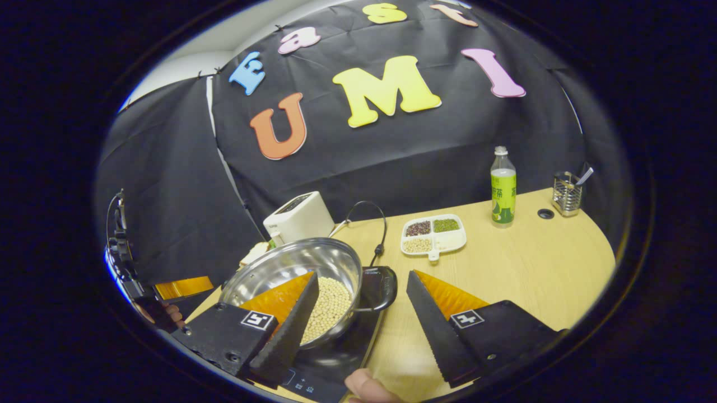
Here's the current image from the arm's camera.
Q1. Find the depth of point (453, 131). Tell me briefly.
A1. Looking through the camera, point (453, 131) is about 52.8 cm away.

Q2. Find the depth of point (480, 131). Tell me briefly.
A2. Looking through the camera, point (480, 131) is about 48.6 cm away.

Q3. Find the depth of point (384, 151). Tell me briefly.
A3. Looking through the camera, point (384, 151) is about 63.5 cm away.

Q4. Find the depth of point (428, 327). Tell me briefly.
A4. Looking through the camera, point (428, 327) is about 7.9 cm away.

